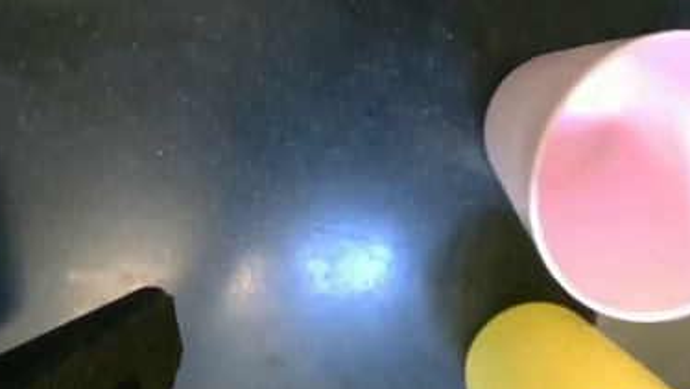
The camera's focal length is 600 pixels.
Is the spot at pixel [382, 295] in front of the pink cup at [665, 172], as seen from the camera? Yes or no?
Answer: No.
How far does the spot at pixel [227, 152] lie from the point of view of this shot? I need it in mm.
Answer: 211 mm.
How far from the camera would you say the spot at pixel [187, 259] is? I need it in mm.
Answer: 220 mm.
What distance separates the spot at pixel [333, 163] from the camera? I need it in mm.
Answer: 215 mm.
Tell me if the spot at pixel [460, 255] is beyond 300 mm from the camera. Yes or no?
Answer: No.
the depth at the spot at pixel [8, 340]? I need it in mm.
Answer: 221 mm.
